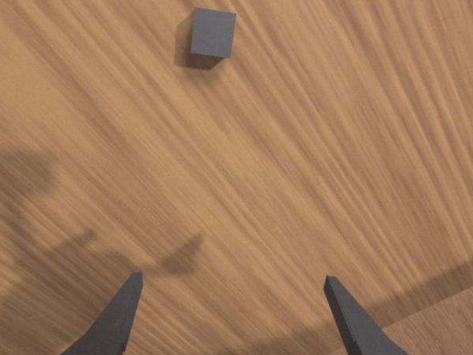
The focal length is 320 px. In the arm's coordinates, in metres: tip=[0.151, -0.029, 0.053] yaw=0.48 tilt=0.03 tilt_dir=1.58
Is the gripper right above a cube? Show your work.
Cube: pixel (213, 32)
Where the gripper would land: (225, 175)
Error right in the picture ≈ -0.011 m
Error up in the picture ≈ 0.094 m
Picture right, in the arm's axes = (cos(yaw), sin(yaw)) = (cos(0.48), sin(0.48)) = (0.887, 0.462)
Picture up, in the arm's axes = (-sin(yaw), cos(yaw)) = (-0.462, 0.887)
Move = error right · picture right + error up · picture up = -0.011 · (0.887, 0.462) + 0.094 · (-0.462, 0.887) = (-0.053, 0.078) m
Target = tip + move = (0.151, -0.029) + (-0.053, 0.078) = (0.098, 0.049) m
Distance to move = √((-0.053)² + 0.078²) = 0.094 m
Lined up (within 0.02 m)? 0.094 ≥ 0.02, so no
